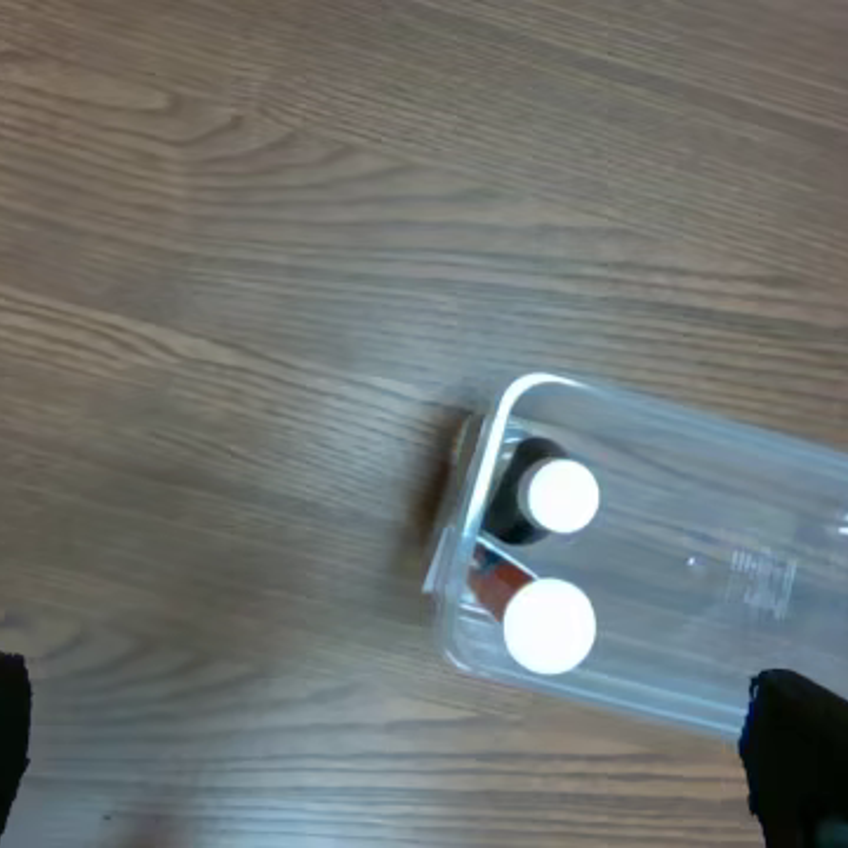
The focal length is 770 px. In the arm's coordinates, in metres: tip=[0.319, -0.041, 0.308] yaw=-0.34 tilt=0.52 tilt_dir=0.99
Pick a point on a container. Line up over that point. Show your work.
Container: pixel (771, 554)
Going straight down, the gripper lands at: (302, 514)
Error right in the image ≈ 0.270 m
Error up in the image ≈ -0.023 m
Image right, in the arm's axes = (cos(yaw), sin(yaw)) = (cos(-0.34), sin(-0.34)) = (0.943, -0.333)
Image up, in the arm's axes = (-sin(yaw), cos(yaw)) = (0.333, 0.943)
Move = error right × image right + error up × image up = 0.270 × (0.943, -0.333) + (-0.023) × (0.333, 0.943) = (0.247, -0.112) m
Target = tip + move = (0.319, -0.041) + (0.247, -0.112) = (0.566, -0.153) m
Length of the move = √(0.247² + (-0.112)²) = 0.271 m
Lined up to begin with (within 0.02 m)? 0.271 ≥ 0.02, so no
